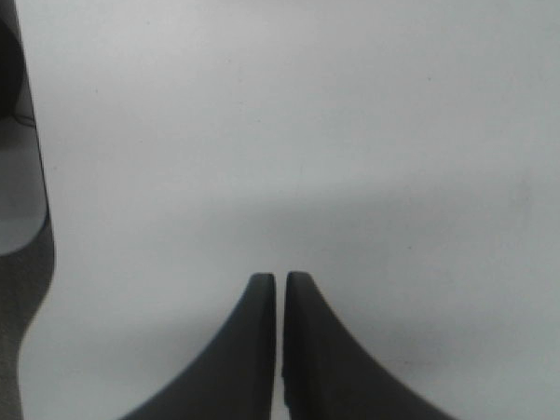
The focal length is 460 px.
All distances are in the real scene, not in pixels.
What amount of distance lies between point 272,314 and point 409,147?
0.143m

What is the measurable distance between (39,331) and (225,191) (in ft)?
0.346

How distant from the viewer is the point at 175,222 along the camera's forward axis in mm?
211

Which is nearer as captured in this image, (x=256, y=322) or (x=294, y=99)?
(x=256, y=322)

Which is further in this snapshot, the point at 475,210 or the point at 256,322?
the point at 475,210

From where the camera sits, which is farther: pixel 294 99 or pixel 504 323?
pixel 504 323

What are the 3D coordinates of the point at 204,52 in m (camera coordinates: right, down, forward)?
(-0.033, -0.068, 0.198)

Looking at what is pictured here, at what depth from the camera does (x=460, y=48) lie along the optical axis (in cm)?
20.9

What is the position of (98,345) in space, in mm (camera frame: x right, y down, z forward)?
(-84, 62, 219)

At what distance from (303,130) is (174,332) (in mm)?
112

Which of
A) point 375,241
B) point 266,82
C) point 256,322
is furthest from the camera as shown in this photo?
point 375,241

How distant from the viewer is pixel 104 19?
191 millimetres

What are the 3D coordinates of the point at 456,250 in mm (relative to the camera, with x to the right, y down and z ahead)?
(85, 20, 229)

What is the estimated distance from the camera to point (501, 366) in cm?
24.5

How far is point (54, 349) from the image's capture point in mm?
217

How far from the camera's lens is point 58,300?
0.213 m

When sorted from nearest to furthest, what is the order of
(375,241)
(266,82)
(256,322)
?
(256,322) < (266,82) < (375,241)

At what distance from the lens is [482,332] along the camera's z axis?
9.43 inches

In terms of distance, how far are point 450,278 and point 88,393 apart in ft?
0.592

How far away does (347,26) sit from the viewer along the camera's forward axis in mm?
202

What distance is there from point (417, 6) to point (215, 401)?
193 mm

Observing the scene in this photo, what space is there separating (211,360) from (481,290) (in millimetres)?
192

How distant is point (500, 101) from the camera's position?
216mm
